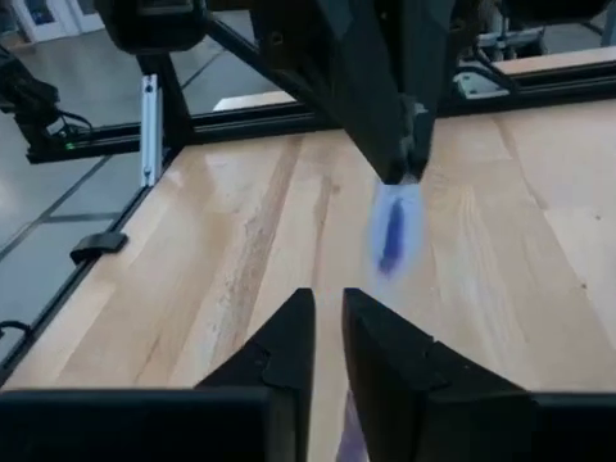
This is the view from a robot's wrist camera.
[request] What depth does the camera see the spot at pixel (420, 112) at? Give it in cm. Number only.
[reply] 10.1
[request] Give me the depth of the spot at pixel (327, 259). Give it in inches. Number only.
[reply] 14.0
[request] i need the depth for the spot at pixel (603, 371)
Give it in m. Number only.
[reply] 0.243
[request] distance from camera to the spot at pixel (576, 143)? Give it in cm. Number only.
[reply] 44.0
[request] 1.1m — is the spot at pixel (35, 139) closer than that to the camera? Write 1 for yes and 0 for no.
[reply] 1
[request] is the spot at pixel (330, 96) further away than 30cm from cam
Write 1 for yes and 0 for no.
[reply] 0
